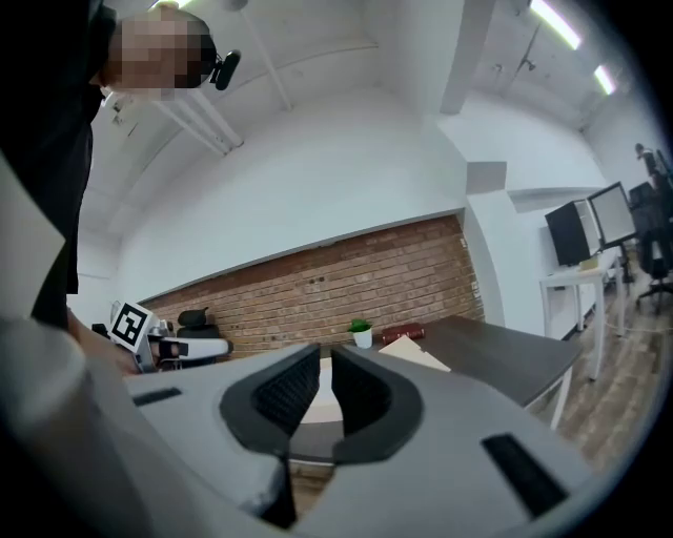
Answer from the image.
- I'd like the distance from the camera to the spot at x=225, y=147.
- 126.0 centimetres
- Can you see whether the spot at x=224, y=184 or the spot at x=352, y=322 is farther from the camera?
- the spot at x=224, y=184
- Figure out the depth difference between the spot at x=294, y=139 and the closer spot at x=402, y=222
- 22.4 centimetres
- Along the viewing direction, how far away is the spot at x=278, y=276?
- 116.2 centimetres
